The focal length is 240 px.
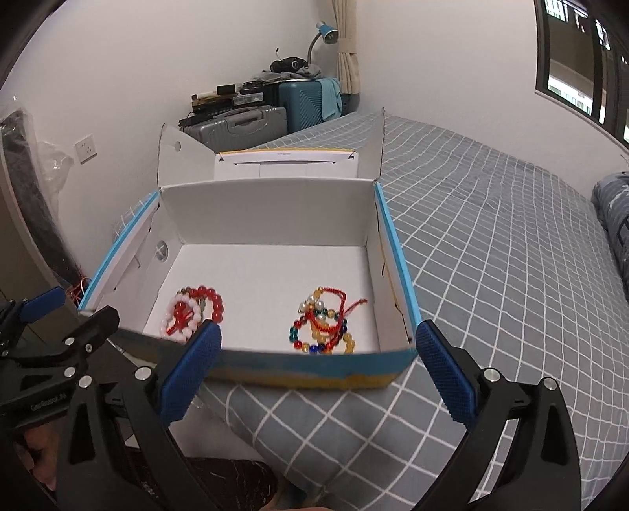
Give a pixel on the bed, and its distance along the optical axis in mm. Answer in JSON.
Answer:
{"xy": [491, 236], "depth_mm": 449}

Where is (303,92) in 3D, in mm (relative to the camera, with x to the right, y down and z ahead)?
(-82, -767, 951)

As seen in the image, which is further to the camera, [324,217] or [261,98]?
[261,98]

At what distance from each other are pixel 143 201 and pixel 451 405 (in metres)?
0.714

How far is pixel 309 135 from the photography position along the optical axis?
935mm

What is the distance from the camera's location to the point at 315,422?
0.199m

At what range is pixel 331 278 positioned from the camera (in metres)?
0.340

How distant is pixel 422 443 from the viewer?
0.169 metres

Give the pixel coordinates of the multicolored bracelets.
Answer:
(323,322)

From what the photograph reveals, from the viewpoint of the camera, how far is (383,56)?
3.085 ft

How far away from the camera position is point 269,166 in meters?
0.523

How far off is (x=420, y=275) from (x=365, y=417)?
0.223 m

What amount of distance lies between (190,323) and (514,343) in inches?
17.25

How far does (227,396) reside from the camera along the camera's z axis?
220mm

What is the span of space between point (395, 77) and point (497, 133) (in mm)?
599

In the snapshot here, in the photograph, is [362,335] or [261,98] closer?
[362,335]

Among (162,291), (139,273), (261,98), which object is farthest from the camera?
(261,98)

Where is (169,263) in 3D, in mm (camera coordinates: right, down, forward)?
(-252, 13, 346)

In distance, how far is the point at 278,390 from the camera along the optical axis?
8.82 inches
